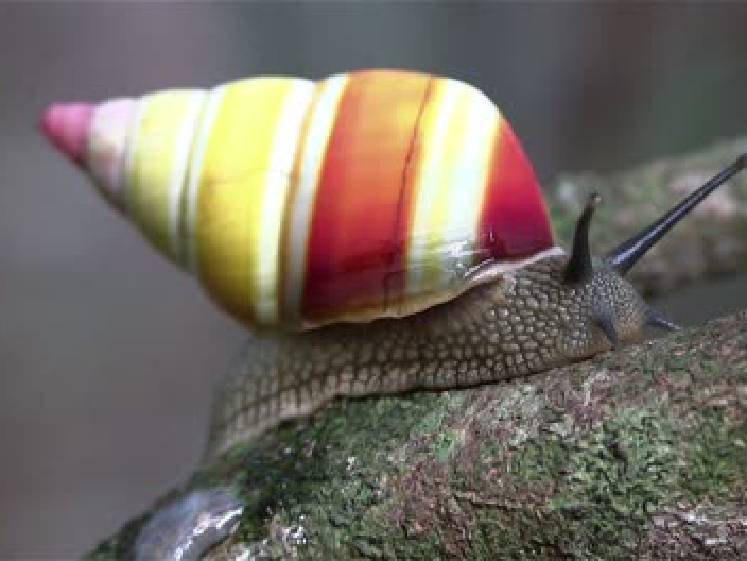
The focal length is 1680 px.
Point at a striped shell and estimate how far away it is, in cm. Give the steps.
Position in the image: (319, 190)
Endpoints: (47, 134), (544, 215)
Size in pixels = √((544 − 47)² + (215 − 134)²) = 504 px
Actual size ≈ 5.0 cm
Distance from the camera = focal length × actual size / size in pixels = 1680 × 5.0 / 504 = 16.7 cm
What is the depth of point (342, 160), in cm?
16.6
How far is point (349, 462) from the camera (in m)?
0.153
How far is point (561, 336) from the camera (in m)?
0.162
